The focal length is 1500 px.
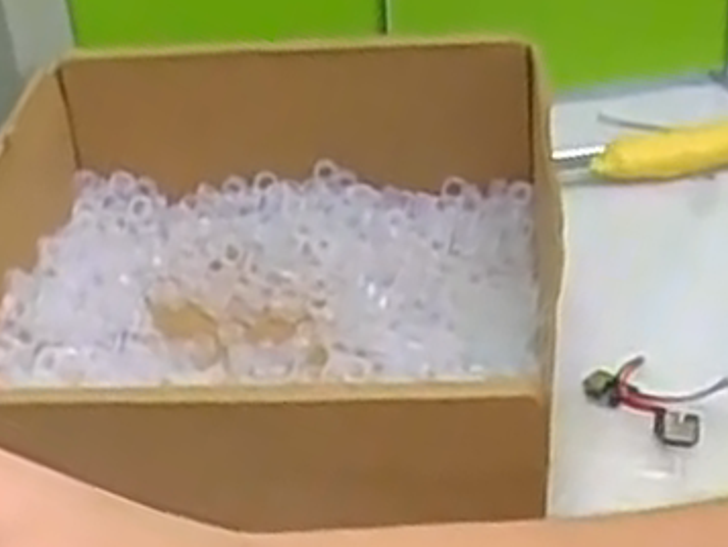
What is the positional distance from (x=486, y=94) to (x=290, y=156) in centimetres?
7.7

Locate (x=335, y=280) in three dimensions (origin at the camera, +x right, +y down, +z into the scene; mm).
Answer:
(-9, 2, 490)

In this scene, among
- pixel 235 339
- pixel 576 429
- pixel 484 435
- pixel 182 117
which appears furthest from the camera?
pixel 182 117

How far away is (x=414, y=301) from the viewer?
18.79 inches

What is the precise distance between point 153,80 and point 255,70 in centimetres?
3.7

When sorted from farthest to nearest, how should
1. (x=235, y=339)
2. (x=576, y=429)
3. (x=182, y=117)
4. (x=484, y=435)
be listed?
1. (x=182, y=117)
2. (x=235, y=339)
3. (x=576, y=429)
4. (x=484, y=435)

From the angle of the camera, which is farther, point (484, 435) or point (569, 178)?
point (569, 178)

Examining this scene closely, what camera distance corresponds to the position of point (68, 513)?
0.232 metres

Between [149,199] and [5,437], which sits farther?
[149,199]

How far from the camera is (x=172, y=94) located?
522mm

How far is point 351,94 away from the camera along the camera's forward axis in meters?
0.512

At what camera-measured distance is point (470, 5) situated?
0.596 m

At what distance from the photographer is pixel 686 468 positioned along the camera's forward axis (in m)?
0.411

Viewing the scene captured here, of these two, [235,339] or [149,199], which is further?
[149,199]

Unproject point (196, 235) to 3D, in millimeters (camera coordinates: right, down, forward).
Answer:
(-58, -13, 522)

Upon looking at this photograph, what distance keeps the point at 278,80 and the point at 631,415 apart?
0.172m

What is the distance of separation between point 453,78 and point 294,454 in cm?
19.7

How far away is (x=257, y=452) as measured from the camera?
0.341m

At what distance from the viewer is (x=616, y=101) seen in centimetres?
59.7

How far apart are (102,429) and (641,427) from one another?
0.525 feet

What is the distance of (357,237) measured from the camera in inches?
19.97

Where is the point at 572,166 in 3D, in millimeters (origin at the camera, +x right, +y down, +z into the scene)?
(77, -39, 550)

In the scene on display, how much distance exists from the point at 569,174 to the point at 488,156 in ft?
0.148
